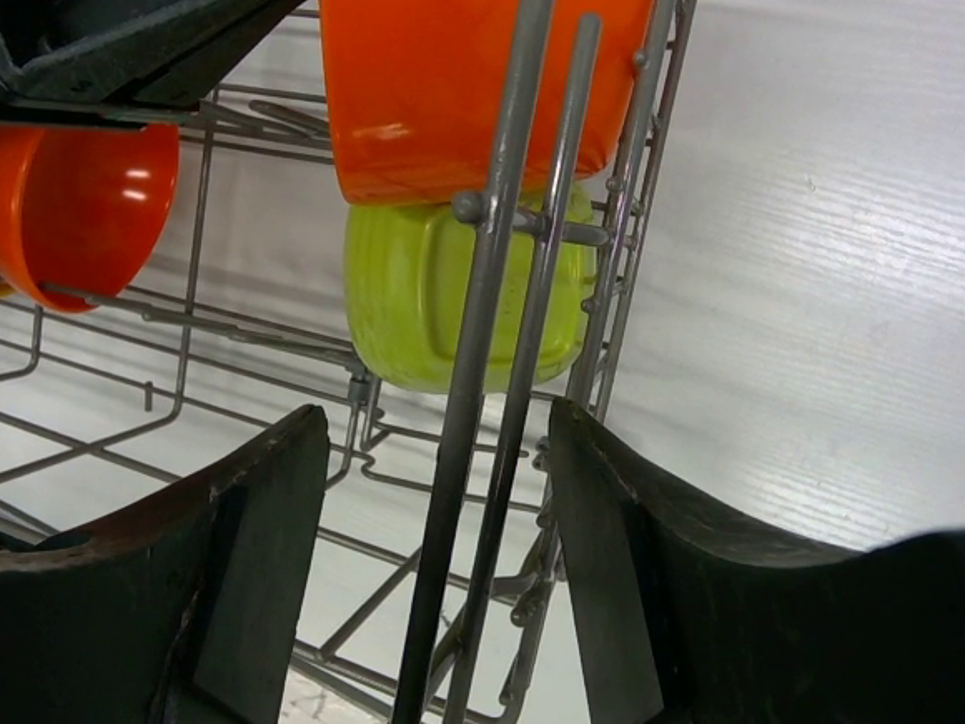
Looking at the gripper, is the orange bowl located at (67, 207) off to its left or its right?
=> Left
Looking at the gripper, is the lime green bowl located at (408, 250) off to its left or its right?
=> Left
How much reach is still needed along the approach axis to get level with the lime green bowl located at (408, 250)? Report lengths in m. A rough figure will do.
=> 0.08 metres
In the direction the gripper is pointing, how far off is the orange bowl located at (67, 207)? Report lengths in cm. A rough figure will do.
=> 15 centimetres
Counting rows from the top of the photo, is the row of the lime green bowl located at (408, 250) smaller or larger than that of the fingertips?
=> Smaller
